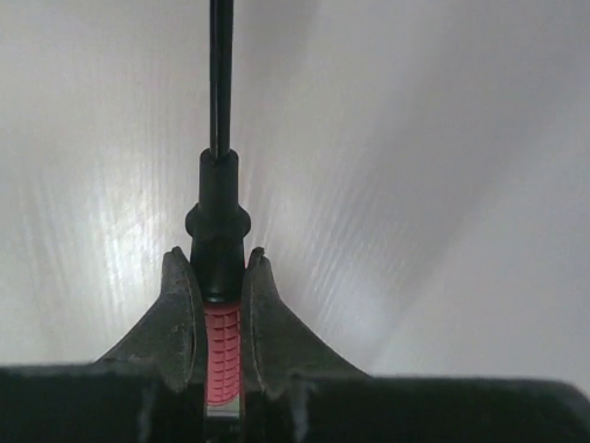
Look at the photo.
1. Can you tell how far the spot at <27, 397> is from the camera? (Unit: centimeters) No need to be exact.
3 cm.
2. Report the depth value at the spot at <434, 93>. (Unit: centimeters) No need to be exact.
20 cm.
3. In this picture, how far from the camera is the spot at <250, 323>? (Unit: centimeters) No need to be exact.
9 cm.
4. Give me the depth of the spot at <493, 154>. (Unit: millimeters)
227 mm.
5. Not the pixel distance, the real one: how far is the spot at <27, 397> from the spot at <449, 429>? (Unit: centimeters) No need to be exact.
3 cm.
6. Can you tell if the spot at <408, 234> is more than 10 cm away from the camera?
Yes.
